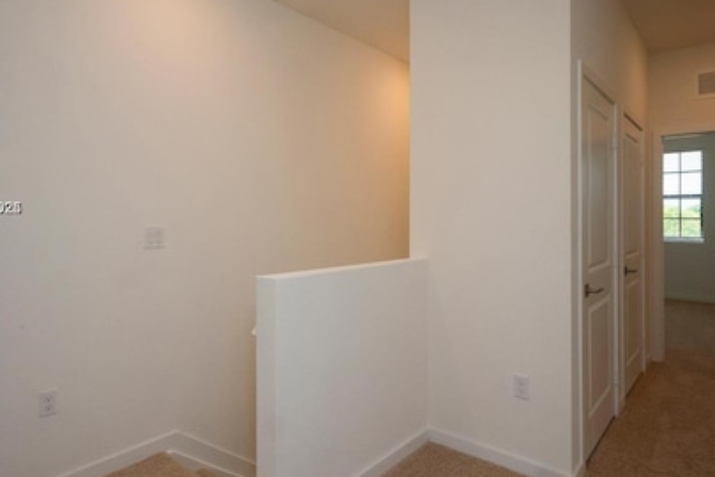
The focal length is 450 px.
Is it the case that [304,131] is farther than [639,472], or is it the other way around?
[304,131]

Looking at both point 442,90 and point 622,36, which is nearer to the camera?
point 442,90

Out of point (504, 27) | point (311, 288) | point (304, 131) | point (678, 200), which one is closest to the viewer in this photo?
point (311, 288)

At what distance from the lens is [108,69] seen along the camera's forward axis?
2210mm

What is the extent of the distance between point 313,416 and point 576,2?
7.47 ft

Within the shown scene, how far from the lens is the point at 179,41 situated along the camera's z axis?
2484 mm

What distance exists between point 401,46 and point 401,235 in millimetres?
1693

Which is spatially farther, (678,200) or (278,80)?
(678,200)

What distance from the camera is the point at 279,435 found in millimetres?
1808

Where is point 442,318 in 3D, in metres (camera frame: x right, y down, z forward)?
(0.48, 0.44, 2.57)

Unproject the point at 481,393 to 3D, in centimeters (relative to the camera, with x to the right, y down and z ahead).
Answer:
(65, 80, 244)

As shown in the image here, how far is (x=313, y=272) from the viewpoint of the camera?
195 centimetres

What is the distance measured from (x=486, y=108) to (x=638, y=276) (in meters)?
2.20

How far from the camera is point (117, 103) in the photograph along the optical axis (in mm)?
2250

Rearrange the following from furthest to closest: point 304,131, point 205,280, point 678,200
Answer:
point 678,200 > point 304,131 > point 205,280

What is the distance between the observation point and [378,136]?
3.93 meters

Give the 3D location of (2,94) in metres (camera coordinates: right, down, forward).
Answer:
(-1.51, -0.62, 1.90)

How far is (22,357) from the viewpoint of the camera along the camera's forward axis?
6.58ft

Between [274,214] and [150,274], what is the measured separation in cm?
92

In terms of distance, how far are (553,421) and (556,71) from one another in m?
1.66

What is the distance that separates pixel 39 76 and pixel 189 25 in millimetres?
865

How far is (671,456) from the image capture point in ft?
8.03

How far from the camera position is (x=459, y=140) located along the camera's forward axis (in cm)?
244
